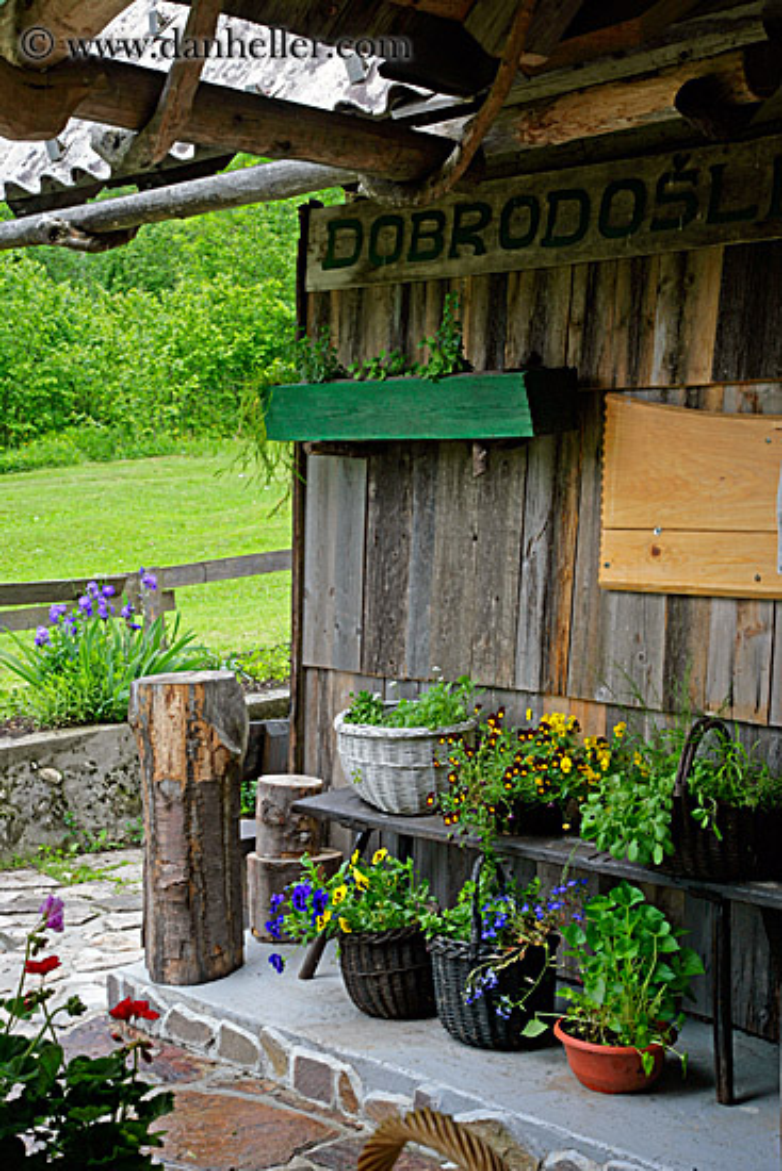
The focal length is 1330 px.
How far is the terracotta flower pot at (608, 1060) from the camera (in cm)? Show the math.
Edge pixels: (553, 1031), (664, 1056)
Real size ~ 32.7 cm
Size in the image = sqrt((664 - 553)**2 + (1056 - 1031)**2) = 114 px
Distance from the camera = focal length * real size / size in the image = 1330 * 32.7 / 114 = 381.5 cm
